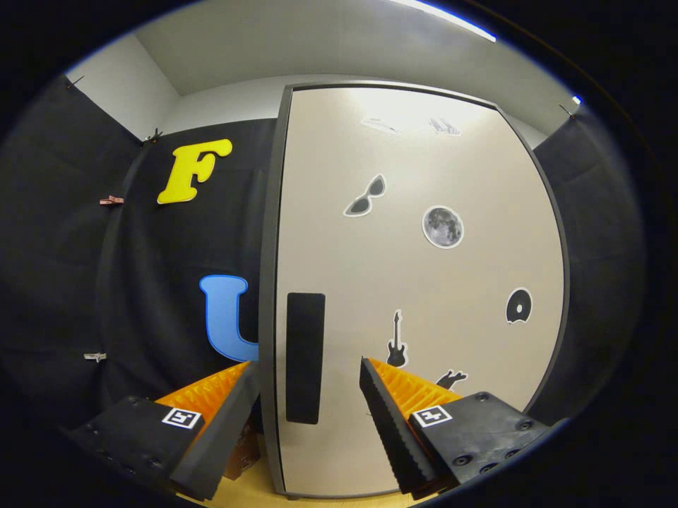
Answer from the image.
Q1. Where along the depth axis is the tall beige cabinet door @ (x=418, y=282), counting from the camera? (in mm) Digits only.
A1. 206

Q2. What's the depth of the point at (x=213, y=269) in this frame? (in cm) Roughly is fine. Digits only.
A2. 63

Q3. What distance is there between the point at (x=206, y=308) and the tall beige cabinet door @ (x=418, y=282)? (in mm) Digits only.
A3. 636

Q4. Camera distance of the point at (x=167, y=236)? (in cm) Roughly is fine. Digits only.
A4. 63

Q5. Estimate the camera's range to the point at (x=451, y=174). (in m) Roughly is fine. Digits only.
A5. 0.23

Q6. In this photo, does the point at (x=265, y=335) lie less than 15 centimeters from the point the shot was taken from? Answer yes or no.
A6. No

